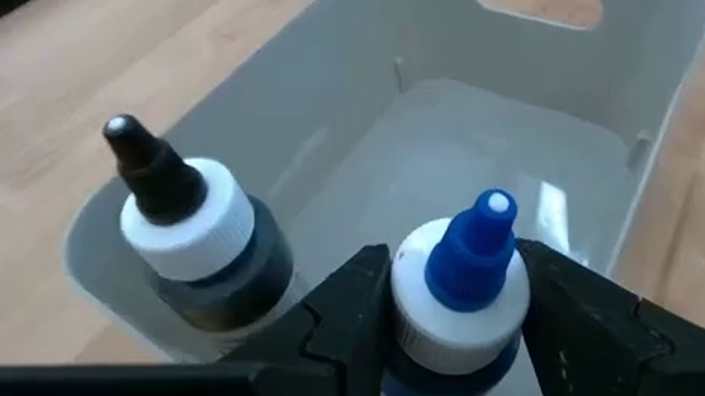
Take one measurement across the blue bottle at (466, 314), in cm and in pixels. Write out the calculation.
Physical size ≈ 2.2 cm
Endpoints: (397, 308), (521, 320)
Size in pixels = √((521 − 397)² + (320 − 308)²) = 125 px
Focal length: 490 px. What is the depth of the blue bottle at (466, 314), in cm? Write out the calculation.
Depth = focal length × physical size ÷ size in pixels = 490 × 2.2 ÷ 125 = 8.6 cm
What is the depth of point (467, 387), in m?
0.091
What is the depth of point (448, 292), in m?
0.084
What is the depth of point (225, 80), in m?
0.171
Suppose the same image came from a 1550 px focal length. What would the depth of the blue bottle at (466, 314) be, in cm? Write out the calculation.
Depth = focal length × physical size ÷ size in pixels = 1550 × 2.2 ÷ 125 = 27.3 cm
